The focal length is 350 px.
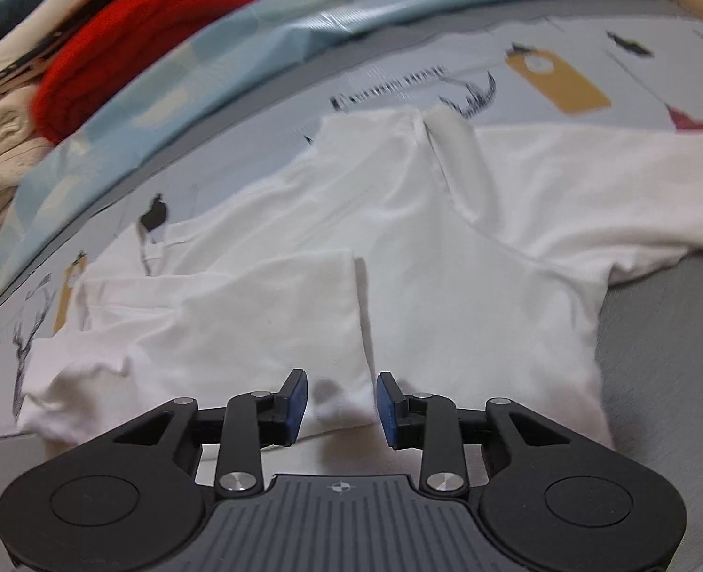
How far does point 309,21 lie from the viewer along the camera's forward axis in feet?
1.30

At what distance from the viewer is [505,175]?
22.0 cm

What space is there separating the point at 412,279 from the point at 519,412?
13.3 centimetres

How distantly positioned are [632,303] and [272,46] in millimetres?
499

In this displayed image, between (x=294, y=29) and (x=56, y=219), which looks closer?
(x=294, y=29)

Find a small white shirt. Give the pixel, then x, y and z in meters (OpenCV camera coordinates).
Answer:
(392, 245), at (0.026, -0.026, 0.223)

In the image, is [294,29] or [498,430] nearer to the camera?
[498,430]

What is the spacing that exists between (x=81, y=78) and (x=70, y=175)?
0.661ft

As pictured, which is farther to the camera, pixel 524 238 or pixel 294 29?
pixel 294 29

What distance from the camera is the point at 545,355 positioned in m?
0.16

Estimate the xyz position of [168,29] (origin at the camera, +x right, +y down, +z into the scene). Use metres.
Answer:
(-0.323, -0.465, 0.443)

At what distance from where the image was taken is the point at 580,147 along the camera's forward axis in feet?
0.68

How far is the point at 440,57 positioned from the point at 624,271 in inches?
11.40

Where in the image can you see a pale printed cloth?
[557,61]

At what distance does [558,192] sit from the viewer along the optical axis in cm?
20.0

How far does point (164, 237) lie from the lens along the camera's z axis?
32.1 cm

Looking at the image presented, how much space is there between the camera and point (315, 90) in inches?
13.97

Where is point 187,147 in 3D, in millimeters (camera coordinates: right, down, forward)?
(-215, -184, 403)

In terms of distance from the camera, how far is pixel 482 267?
19.6cm
